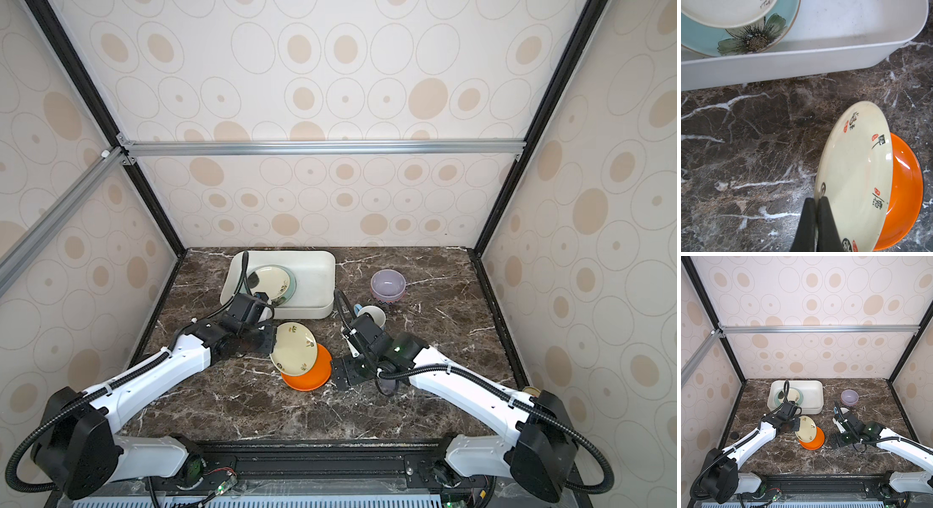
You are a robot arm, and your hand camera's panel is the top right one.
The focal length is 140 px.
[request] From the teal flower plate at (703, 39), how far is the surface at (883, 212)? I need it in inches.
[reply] 12.3 inches
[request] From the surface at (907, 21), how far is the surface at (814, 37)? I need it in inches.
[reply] 5.1 inches
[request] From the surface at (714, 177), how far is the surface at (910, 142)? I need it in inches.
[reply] 11.8 inches
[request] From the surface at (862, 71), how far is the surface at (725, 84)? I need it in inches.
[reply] 8.0 inches
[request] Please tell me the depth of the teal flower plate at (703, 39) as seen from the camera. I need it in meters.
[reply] 0.195 meters
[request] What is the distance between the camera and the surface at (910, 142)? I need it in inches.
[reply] 8.8 inches
